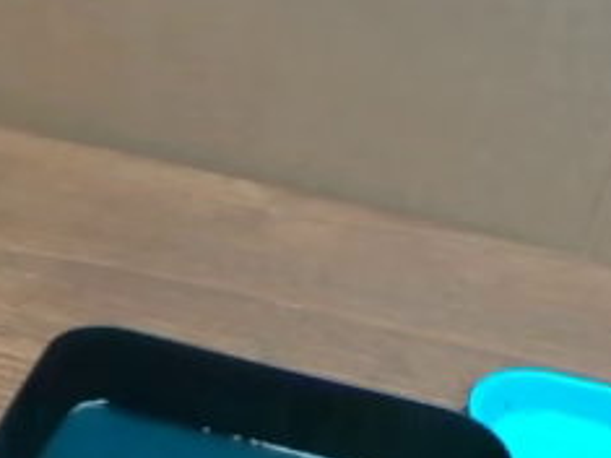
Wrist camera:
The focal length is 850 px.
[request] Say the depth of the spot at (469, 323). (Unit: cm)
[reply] 50.4
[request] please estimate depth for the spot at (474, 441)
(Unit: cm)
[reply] 34.2
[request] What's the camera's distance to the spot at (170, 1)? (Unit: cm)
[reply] 58.8
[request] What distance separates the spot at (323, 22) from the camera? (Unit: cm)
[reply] 58.4
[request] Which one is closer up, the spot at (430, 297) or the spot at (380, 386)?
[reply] spot at (380, 386)
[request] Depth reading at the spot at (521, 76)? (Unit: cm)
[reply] 58.8
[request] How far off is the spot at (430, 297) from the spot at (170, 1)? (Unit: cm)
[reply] 26.9
